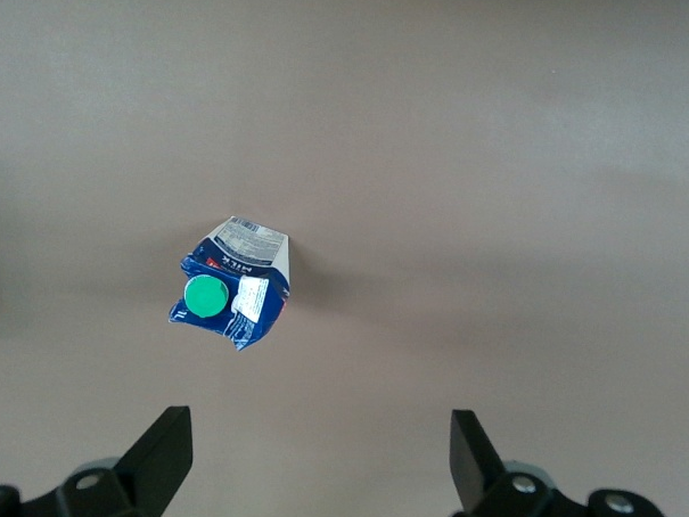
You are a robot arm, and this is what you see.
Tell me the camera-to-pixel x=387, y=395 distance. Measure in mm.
584

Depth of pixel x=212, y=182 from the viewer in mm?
512

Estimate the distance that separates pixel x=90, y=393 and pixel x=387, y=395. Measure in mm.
382

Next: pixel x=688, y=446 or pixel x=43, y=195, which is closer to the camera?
pixel x=43, y=195

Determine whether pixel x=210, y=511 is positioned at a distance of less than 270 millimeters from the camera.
Nope

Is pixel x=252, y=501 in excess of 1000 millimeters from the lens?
Nope

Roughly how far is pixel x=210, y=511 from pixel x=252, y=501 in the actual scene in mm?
61

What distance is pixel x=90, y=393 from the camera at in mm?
565

